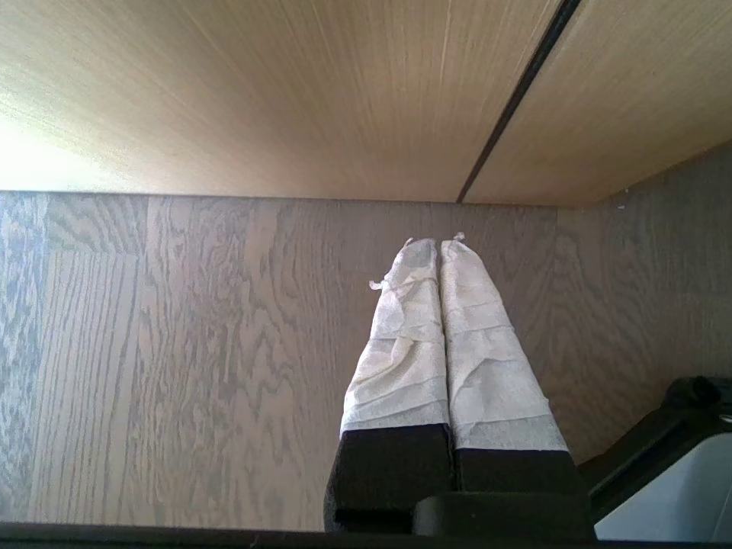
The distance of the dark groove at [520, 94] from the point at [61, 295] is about 62cm.
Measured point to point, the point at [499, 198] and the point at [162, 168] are 36cm apart.
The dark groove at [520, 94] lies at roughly 27cm from the camera.
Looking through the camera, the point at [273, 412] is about 62cm away.
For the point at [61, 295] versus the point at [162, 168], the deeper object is the point at [61, 295].
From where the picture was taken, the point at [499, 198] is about 56cm away.
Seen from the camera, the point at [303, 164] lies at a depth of 45cm.
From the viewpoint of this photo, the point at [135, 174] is 51cm away.
